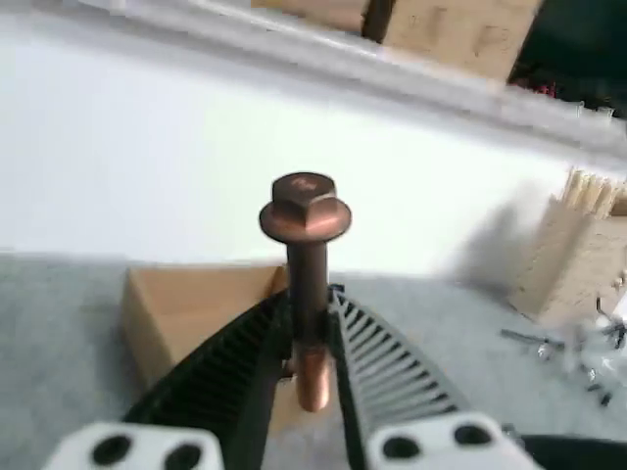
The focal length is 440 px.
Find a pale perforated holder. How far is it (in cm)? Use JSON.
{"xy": [575, 264], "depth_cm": 52.4}
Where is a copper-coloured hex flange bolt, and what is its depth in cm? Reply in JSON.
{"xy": [306, 215], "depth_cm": 10.4}
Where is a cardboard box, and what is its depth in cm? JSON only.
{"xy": [174, 307], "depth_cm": 37.8}
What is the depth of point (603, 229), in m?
0.523
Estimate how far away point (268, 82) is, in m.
0.443
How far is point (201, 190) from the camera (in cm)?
45.9
